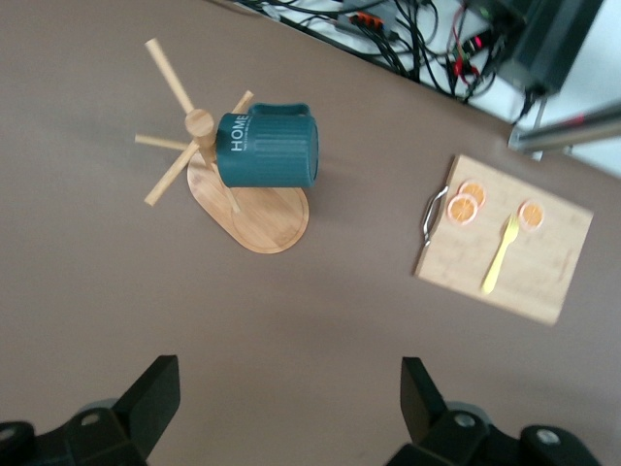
[INFO] depth order point x=56, y=25 vs the cup @ x=273, y=148 - farther: point x=56, y=25
[INFO] point x=297, y=290 camera depth (inches): 26
[INFO] distance between point x=132, y=178 and the cup @ x=273, y=148 (inches): 12
[INFO] z offset point x=518, y=307 from point x=132, y=178 (inches): 6
[INFO] point x=81, y=159 z distance from camera (inches): 22
